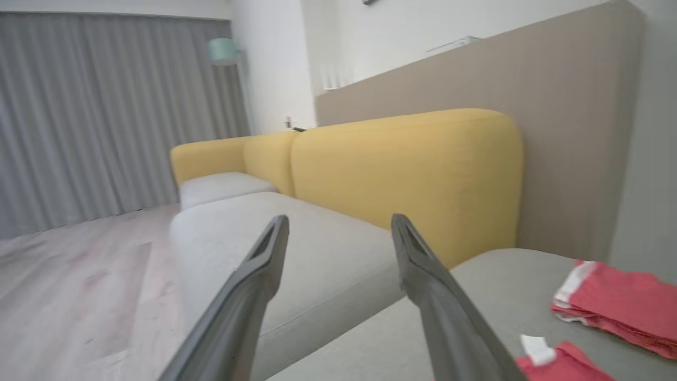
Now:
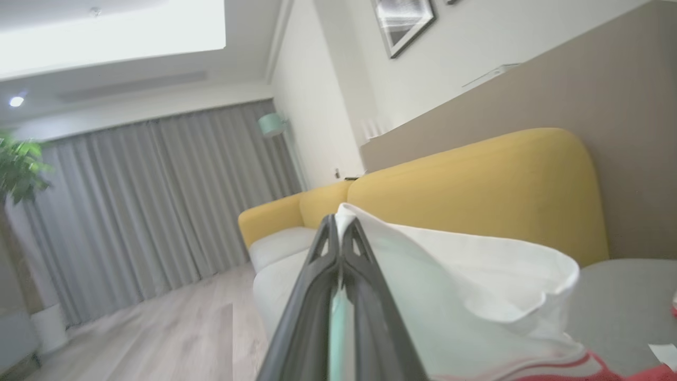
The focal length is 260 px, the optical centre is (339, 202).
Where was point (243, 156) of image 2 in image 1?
[186, 82]
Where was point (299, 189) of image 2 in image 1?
[247, 130]
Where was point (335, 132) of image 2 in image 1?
[292, 74]
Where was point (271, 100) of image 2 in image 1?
[227, 23]
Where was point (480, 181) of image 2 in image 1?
[416, 150]
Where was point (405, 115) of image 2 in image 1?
[368, 71]
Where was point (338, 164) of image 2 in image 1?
[290, 112]
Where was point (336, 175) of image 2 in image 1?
[287, 124]
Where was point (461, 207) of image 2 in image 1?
[394, 174]
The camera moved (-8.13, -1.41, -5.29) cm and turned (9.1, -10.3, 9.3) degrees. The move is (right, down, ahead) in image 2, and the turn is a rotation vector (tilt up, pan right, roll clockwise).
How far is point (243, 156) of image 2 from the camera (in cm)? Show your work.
In image 1: (186, 82)
Lens distortion: small
Corrected for the turn = (186, 82) rotated by (-9.1, 10.3, -9.3) degrees = (237, 156)
Parallax in x = 237 − 243 = -6 px, too small to triangulate
Depth by eye ≈ 339.1 cm
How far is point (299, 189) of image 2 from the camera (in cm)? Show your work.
In image 1: (247, 130)
Lens distortion: small
Corrected for the turn = (247, 130) rotated by (-9.1, 10.3, -9.3) degrees = (292, 186)
Parallax in x = 292 − 299 = -7 px, too small to triangulate
Depth by eye ≈ 366.2 cm
